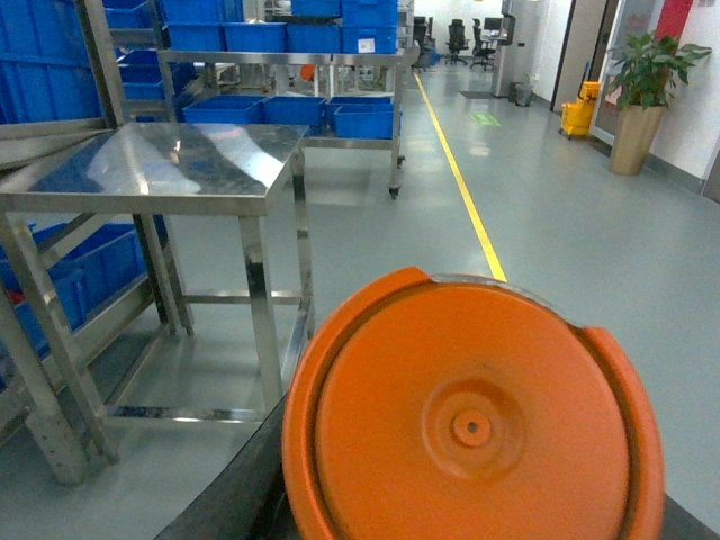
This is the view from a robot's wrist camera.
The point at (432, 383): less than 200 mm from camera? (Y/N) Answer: Y
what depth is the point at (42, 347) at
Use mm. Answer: It's roughly 1150 mm from the lens.
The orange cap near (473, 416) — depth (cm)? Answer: I'd estimate 6.9 cm.
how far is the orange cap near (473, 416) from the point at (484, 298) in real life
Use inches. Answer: Around 0.7 in, point to point.
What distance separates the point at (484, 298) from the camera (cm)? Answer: Roughly 7.0 cm.
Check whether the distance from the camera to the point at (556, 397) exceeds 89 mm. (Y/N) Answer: N
